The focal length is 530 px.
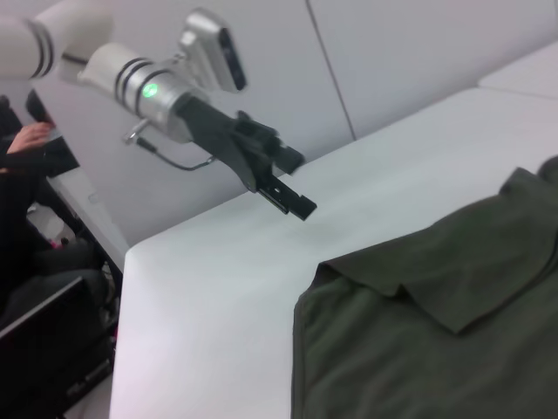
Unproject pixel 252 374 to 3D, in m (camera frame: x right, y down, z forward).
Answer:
(-0.025, 0.128, 0.417)

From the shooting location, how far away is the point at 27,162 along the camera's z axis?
5.533 feet

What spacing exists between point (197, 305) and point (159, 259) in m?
0.168

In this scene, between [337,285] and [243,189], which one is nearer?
[337,285]

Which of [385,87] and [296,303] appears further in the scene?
[385,87]

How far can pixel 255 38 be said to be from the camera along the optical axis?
29.57 inches

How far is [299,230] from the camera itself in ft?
2.007

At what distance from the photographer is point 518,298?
37.6 centimetres

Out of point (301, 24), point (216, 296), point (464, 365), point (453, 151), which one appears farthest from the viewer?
point (301, 24)

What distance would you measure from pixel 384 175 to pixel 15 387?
589 mm

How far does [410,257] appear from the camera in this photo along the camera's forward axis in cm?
46.1

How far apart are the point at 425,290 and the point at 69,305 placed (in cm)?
58.5

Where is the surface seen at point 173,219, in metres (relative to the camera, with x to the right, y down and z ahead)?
(-0.169, 0.014, 0.807)

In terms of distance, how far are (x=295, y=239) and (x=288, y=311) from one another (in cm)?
13.5

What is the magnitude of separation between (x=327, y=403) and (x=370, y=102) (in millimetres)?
561

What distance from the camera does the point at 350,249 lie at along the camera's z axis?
53.1 centimetres

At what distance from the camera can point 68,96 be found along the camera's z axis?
0.708 metres

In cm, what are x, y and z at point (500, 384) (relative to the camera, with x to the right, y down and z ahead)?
(13.0, 10.4, 32.0)

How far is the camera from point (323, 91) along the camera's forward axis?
0.796 m

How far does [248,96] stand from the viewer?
0.772 metres

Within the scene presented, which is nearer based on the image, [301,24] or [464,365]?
[464,365]

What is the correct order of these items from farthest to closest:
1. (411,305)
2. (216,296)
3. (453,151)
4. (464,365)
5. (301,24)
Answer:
1. (301,24)
2. (453,151)
3. (216,296)
4. (411,305)
5. (464,365)

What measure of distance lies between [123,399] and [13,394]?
397mm
